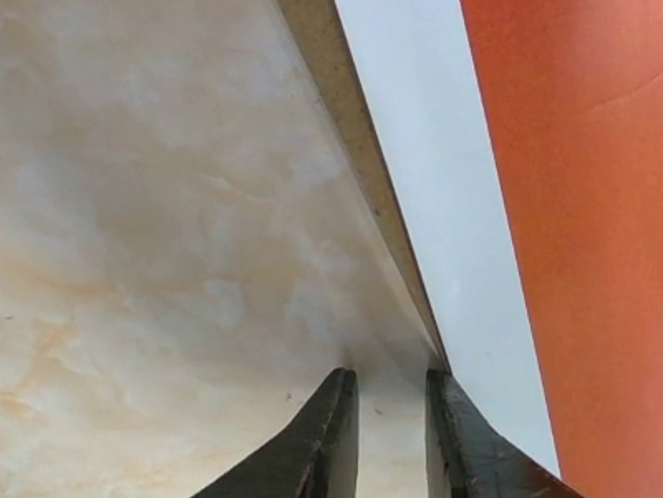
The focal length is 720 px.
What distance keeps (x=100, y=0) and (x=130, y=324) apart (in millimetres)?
66

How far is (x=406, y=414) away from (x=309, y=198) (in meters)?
0.056

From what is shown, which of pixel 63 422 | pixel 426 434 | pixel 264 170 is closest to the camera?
pixel 264 170

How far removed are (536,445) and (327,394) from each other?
54 millimetres

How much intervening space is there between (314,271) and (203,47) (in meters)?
0.044

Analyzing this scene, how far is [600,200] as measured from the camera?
0.377 ft

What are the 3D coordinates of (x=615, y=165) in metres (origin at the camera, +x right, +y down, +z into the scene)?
(0.045, -0.013, 0.111)

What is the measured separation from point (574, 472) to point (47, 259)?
0.393 feet

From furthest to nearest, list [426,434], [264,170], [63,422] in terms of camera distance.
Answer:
[63,422] > [426,434] > [264,170]

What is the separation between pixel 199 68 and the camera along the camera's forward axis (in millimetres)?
117

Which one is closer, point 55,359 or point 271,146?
point 271,146

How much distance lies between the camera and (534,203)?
118 millimetres

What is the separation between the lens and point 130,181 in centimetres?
13.2

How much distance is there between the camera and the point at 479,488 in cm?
8.2

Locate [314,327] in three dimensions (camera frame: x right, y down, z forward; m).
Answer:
(-0.003, 0.016, 0.144)

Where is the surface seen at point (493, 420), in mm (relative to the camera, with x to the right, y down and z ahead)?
(34, 36, 148)

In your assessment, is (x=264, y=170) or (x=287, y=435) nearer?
(x=287, y=435)

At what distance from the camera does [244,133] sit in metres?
0.122

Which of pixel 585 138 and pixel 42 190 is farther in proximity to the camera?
pixel 42 190

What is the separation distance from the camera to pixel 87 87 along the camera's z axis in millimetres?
123

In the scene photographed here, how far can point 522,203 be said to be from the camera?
0.389 feet

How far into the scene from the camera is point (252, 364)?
15.3cm

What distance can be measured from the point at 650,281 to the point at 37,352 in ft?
0.422
